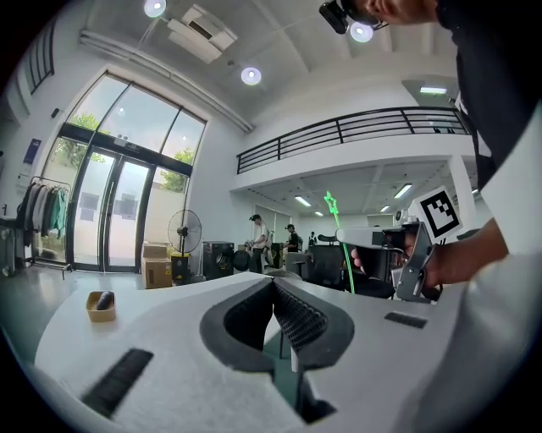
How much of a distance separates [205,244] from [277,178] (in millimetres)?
2281

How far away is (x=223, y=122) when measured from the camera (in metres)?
3.784

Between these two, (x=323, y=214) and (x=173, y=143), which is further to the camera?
(x=323, y=214)

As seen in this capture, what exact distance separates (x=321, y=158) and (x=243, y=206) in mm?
2978

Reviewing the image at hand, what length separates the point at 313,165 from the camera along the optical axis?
8.297 ft

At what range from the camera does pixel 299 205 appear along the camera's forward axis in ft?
20.498

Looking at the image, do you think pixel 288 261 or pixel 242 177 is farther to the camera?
pixel 242 177

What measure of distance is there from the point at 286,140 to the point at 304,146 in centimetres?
60.6

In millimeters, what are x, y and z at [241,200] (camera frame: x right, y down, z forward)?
(-1038, -507, 4385)

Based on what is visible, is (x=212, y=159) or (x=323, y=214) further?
(x=323, y=214)

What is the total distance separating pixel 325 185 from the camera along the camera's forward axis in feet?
12.315

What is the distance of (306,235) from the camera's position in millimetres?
7141

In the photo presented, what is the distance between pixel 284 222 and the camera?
22.267 feet

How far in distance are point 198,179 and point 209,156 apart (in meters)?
0.862

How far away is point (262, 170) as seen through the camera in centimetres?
330.0

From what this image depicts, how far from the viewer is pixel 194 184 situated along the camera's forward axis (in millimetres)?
3006

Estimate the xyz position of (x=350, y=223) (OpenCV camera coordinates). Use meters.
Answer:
(4.256, 0.458, 6.253)
